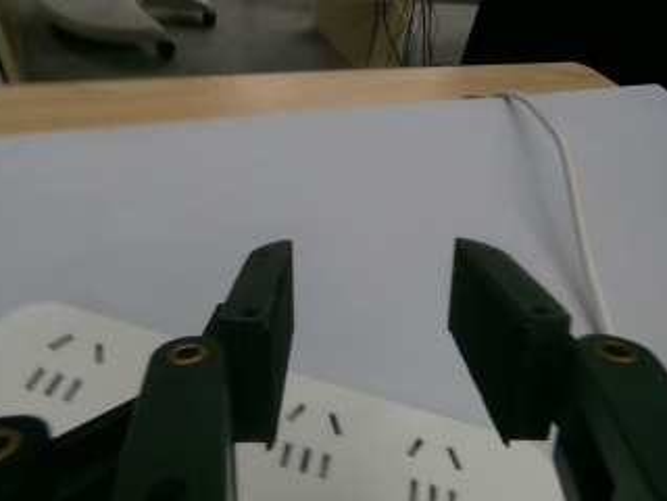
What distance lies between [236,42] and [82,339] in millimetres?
1864

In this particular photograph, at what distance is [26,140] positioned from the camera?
26.3 cm

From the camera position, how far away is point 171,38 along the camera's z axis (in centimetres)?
170.8

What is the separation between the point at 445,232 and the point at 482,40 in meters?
1.308

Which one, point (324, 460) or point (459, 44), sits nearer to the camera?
point (324, 460)

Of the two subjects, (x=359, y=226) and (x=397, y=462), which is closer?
(x=397, y=462)

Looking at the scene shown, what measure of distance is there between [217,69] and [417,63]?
0.720 meters

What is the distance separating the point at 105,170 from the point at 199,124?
0.074 meters

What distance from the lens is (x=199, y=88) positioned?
1.224ft

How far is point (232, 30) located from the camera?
6.099 ft

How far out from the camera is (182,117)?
1.111 feet

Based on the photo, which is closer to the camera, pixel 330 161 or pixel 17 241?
pixel 17 241

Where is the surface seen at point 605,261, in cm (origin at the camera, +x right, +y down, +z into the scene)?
(17.4, 0.7, 29.0)

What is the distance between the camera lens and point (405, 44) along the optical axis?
157.1 centimetres

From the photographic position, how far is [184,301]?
211mm

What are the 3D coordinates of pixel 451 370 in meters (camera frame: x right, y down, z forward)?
(0.055, 0.056, 0.213)

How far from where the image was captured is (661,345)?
0.249 metres

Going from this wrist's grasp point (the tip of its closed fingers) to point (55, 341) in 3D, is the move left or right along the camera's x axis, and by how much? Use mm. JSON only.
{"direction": "left", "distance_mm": 103}

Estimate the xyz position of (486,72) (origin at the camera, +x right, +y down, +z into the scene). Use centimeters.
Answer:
(17.2, -20.1, 50.9)

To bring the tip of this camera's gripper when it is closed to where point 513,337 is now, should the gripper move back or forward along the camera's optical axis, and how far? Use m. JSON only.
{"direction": "back", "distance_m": 0.037}

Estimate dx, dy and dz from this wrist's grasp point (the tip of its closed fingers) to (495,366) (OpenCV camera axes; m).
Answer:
(0.021, 0.014, -0.031)

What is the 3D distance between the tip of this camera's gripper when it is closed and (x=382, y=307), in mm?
120

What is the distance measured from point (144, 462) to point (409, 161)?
0.981ft

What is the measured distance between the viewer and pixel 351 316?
22.3 cm

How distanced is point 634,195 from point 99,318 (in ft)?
1.245

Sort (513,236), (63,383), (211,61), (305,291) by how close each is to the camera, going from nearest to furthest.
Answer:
(63,383) < (305,291) < (513,236) < (211,61)

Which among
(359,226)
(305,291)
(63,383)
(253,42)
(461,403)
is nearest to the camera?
(63,383)
